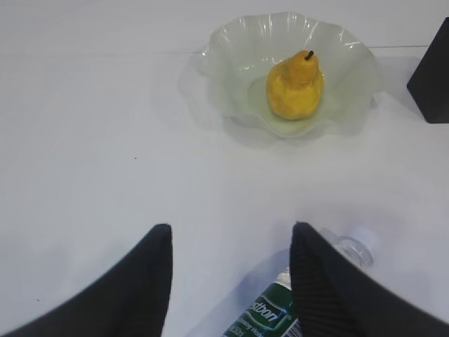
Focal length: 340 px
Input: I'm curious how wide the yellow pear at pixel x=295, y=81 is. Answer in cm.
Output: 6.8 cm
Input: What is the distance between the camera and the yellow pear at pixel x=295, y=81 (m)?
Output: 0.379 m
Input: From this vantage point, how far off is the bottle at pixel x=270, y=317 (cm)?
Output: 24.0 cm
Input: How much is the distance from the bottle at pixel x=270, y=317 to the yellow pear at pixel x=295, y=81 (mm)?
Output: 243 mm
